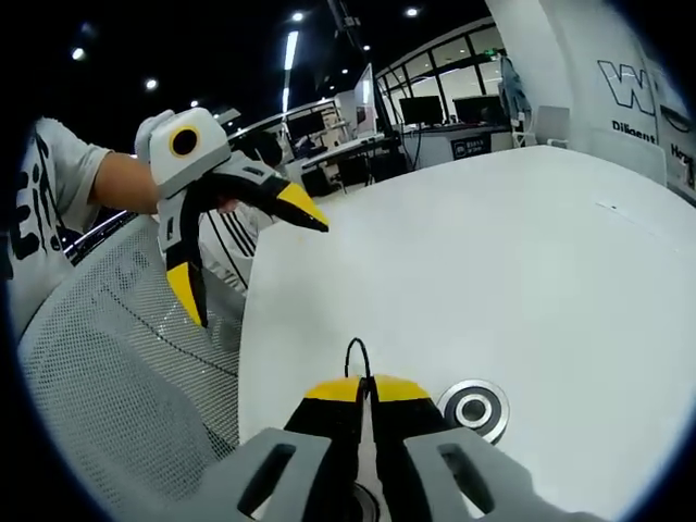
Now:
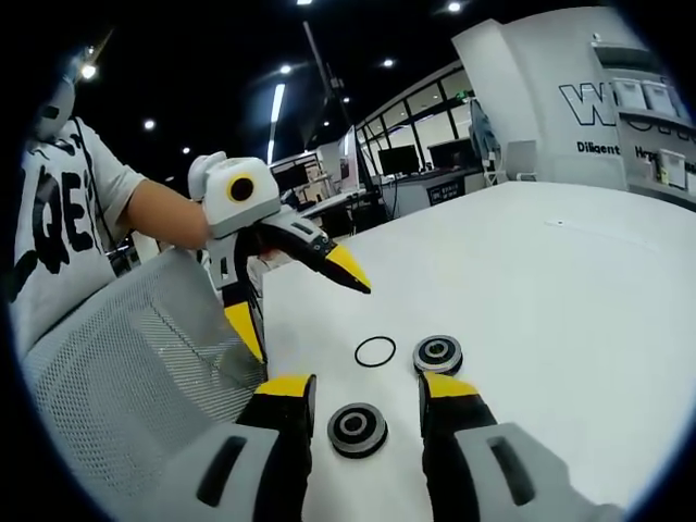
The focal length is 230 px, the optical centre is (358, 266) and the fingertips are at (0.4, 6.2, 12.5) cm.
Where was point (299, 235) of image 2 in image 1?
[251, 178]
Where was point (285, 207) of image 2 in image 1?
[241, 153]
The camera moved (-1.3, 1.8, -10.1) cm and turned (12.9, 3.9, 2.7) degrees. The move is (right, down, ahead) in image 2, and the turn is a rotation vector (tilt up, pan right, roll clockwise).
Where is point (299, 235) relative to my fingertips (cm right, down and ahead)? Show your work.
Match in image 1: (251, 178)
Lens distortion: too large to triangulate
Depth ≈ 21.0 cm
Right of the camera = (x − centre x) × depth / focal length = (299 − 358) × 21.0 / 230 = -5.4 cm
Down from the camera = (y − centre y) × depth / focal length = (235 − 266) × 21.0 / 230 = -2.8 cm
From the fingertips = (right, down, depth) − fingertips = (-5.4, -2.8, 21.0) − (0.4, 6.2, 12.5) = (-5.8, -9.0, 8.5) cm
Between the fingers? no
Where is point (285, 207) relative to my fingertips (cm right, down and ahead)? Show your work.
Match in image 1: (241, 153)
Lens distortion: too large to triangulate
Depth ≈ 23.3 cm
Right of the camera ≈ -7.8 cm
Down from the camera ≈ -6.4 cm
From the fingertips = (right, down, depth) − fingertips = (-7.8, -6.4, 23.3) − (0.4, 6.2, 12.5) = (-8.2, -12.6, 10.8) cm
Between the fingers? no
